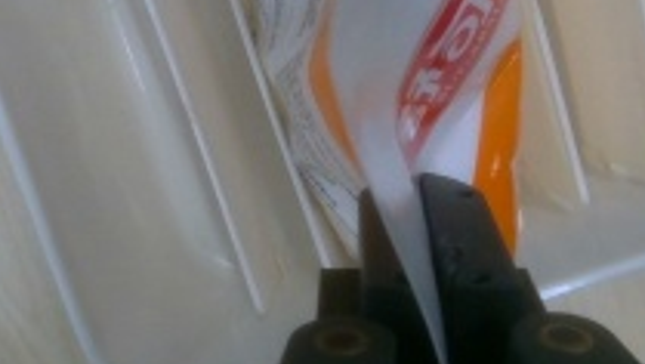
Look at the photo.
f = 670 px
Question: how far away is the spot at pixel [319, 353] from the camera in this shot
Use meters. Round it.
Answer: It's 0.07 m away.

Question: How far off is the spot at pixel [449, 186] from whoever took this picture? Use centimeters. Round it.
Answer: 11 cm or so.

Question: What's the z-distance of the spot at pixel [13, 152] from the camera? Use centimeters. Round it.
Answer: It's 16 cm away.

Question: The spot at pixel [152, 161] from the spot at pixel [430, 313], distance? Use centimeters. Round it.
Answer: Best guess: 19 cm.

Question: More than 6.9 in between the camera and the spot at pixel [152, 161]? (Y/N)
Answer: Y

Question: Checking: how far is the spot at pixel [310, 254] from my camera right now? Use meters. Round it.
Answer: Around 0.26 m.

